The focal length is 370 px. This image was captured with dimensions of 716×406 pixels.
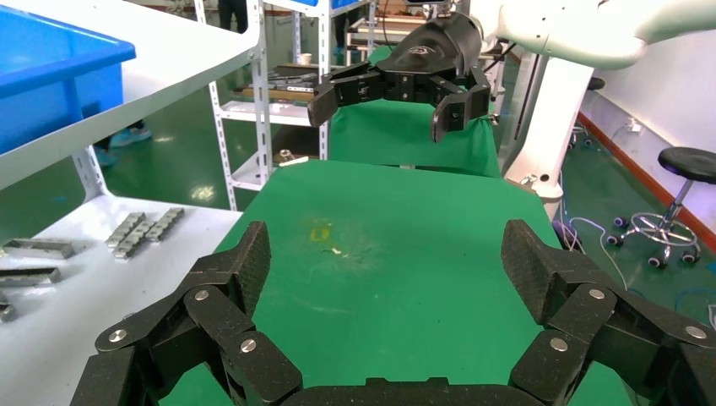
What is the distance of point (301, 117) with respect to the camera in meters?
1.449

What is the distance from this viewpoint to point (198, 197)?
2156 millimetres

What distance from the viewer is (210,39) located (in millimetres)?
612

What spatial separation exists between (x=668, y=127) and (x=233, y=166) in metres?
2.967

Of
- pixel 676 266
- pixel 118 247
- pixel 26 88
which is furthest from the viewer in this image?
pixel 676 266

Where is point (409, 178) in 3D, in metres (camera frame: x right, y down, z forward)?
(0.114, -0.067, 0.837)

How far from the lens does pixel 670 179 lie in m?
2.433

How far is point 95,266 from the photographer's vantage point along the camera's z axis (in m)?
0.707

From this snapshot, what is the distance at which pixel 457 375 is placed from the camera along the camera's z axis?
0.437 m

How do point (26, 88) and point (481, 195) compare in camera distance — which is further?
point (481, 195)

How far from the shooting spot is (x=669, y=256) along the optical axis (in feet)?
6.631

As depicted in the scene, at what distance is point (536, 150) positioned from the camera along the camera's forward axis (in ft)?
5.750

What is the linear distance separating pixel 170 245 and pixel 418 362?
1.893 ft

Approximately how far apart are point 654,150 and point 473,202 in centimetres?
264.8

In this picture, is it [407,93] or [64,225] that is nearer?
[407,93]

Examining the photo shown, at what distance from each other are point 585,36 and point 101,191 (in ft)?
3.489

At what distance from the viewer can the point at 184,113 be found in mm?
3227

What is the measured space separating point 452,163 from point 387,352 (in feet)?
3.429

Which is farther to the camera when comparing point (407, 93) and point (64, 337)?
point (64, 337)

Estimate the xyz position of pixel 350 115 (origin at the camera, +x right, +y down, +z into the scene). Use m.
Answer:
(-0.029, -0.332, 1.329)

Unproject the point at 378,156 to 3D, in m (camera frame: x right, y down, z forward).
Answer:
(0.076, -0.197, 1.410)

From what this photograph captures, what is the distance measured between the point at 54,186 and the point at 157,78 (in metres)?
2.386

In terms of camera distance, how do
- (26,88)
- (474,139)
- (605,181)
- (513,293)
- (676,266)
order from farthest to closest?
(605,181) → (676,266) → (474,139) → (513,293) → (26,88)
